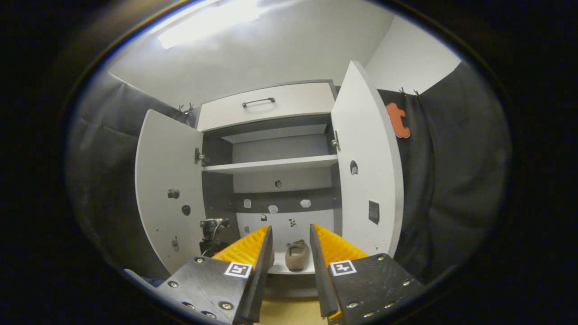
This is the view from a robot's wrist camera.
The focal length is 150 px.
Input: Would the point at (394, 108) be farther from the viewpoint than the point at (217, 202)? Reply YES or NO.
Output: YES
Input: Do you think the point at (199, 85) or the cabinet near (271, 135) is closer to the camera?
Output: cabinet near (271, 135)
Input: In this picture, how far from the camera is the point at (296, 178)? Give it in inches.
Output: 28.3
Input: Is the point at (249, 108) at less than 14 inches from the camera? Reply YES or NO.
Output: NO
